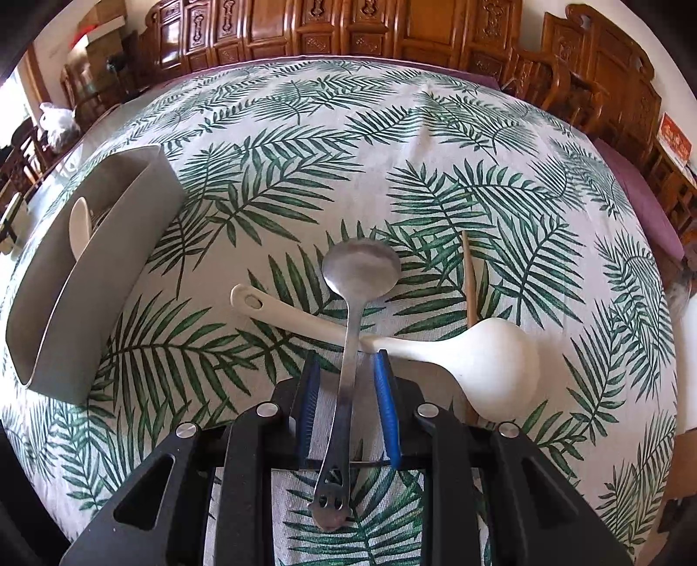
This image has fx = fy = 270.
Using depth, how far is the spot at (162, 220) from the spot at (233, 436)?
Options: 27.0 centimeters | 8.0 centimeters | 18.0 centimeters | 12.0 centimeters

18.0 centimeters

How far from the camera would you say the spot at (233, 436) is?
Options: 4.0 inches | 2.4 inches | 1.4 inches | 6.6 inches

2.4 inches

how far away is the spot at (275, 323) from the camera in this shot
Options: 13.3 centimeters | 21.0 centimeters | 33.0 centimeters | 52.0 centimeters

13.3 centimeters

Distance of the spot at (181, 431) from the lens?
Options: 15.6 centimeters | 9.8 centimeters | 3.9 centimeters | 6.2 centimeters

6.2 centimeters

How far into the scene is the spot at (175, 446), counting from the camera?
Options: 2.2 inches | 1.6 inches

2.2 inches

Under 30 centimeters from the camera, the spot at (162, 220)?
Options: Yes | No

Yes

